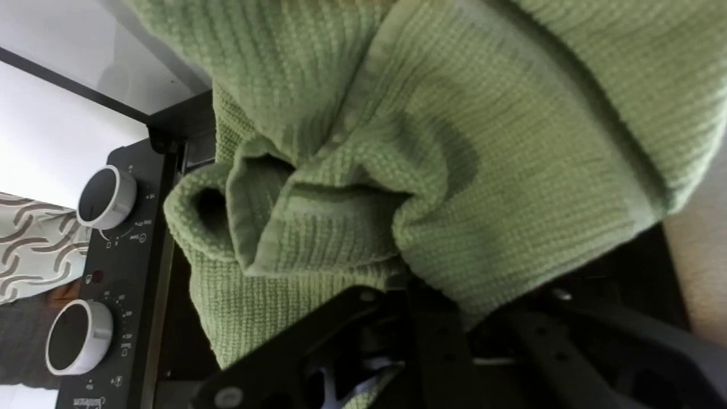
The scene depth at the surface at column 607, row 388 is 7 centimetres.
The camera is separated from the surface at column 164, row 247 by 26 centimetres.
Taking the surface at column 391, row 365 as the reference, the surface at column 86, row 288 is farther away by 16 centimetres.
From where the picture was taken, the surface at column 458, row 247 is about 12 centimetres away.
